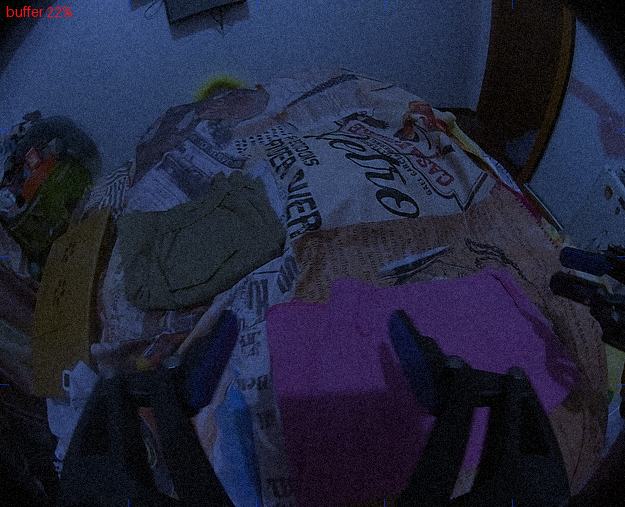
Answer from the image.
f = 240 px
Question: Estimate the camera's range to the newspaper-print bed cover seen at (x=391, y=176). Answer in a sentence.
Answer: Along the camera's viewing axis, the newspaper-print bed cover seen at (x=391, y=176) is 31.6 cm out.

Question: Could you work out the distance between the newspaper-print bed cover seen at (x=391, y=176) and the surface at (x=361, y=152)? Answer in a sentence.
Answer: From the newspaper-print bed cover seen at (x=391, y=176) to the surface at (x=361, y=152) it is 7.0 cm.

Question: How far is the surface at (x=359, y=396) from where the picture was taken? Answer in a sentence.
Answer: The depth at the surface at (x=359, y=396) is 12.8 cm.

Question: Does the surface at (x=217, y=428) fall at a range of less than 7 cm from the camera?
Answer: no

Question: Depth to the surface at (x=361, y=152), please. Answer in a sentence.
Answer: The depth of the surface at (x=361, y=152) is 35.2 cm.

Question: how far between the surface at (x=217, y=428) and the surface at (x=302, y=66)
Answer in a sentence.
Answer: The distance from the surface at (x=217, y=428) to the surface at (x=302, y=66) is 154.6 cm.

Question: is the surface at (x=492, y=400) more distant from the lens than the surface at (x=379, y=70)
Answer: no

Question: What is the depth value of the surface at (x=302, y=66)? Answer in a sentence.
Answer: The distance from the camera to the surface at (x=302, y=66) is 109.3 cm.

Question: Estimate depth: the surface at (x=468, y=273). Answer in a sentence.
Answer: The image puts the surface at (x=468, y=273) at a depth of 24.6 cm.

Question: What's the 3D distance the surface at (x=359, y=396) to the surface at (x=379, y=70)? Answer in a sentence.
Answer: The distance of the surface at (x=359, y=396) from the surface at (x=379, y=70) is about 175.1 cm.

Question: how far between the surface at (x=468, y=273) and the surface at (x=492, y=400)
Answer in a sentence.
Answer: Measured point to point, the surface at (x=468, y=273) and the surface at (x=492, y=400) are 23.1 cm apart.

